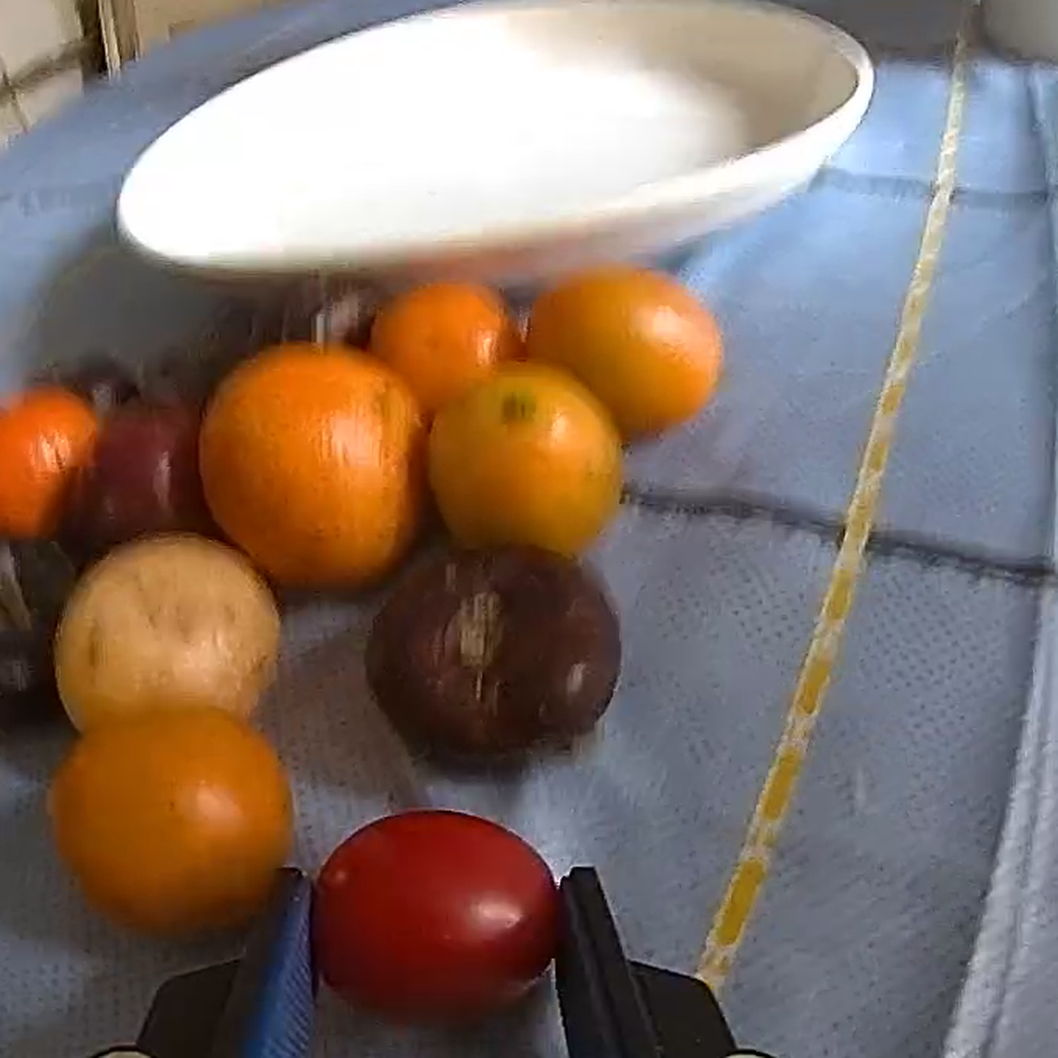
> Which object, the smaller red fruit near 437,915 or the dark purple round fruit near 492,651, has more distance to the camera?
dark purple round fruit
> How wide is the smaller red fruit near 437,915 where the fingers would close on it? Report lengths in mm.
30
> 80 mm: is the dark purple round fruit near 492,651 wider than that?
no
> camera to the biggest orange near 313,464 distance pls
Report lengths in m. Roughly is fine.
0.17
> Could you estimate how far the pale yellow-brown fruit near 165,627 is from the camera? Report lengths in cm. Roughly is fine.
16
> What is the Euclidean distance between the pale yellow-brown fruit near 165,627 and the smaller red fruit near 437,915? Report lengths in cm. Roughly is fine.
7
